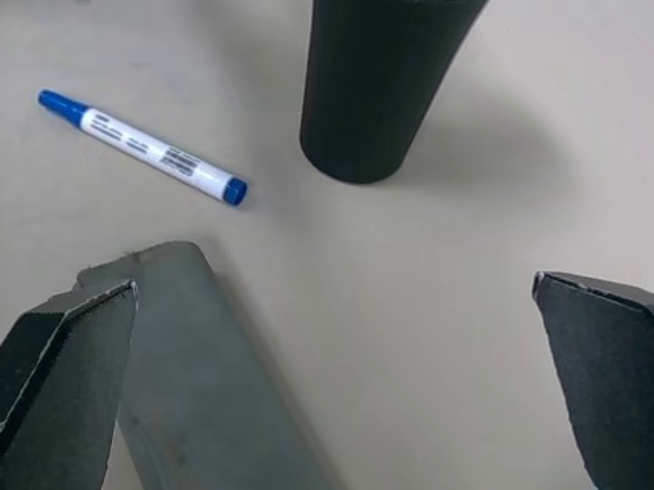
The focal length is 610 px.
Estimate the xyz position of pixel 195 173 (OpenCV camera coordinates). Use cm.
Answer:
(-6.4, -3.4, 28.8)

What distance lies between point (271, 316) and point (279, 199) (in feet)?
0.214

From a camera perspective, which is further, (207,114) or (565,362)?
(207,114)

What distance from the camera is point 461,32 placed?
0.254 m

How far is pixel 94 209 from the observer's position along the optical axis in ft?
0.900

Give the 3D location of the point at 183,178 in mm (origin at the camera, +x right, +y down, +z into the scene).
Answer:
(-70, -33, 290)

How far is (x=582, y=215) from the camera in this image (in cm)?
33.1

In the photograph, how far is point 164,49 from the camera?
1.140 feet

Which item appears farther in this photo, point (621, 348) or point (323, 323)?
point (323, 323)

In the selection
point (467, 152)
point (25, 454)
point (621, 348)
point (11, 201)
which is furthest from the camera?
point (467, 152)

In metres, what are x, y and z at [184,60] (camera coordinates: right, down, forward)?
(-0.083, -0.108, 0.345)

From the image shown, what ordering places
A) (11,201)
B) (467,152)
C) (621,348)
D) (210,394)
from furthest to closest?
1. (467,152)
2. (11,201)
3. (210,394)
4. (621,348)

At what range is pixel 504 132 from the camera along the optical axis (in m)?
0.359

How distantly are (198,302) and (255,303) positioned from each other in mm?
32

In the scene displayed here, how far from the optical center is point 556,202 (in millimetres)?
333

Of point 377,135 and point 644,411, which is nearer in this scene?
point 644,411

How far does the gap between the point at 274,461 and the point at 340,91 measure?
6.46 inches

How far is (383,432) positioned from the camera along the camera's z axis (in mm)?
242

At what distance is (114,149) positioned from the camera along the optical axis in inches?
11.82

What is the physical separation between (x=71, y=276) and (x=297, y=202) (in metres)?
0.112

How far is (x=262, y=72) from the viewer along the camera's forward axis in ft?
1.151

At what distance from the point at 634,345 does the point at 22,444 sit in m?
0.075

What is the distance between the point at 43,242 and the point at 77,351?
0.676 ft
